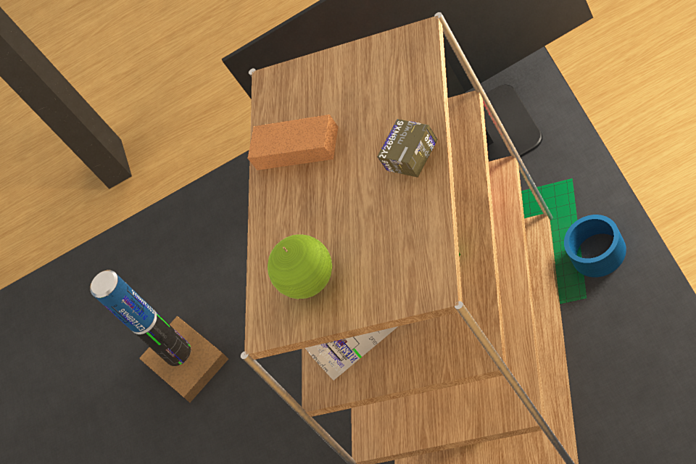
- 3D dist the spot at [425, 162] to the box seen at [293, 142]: 0.20m
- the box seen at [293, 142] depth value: 2.00m
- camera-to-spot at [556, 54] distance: 3.50m
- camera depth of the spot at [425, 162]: 1.93m
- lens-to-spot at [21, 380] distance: 2.78m
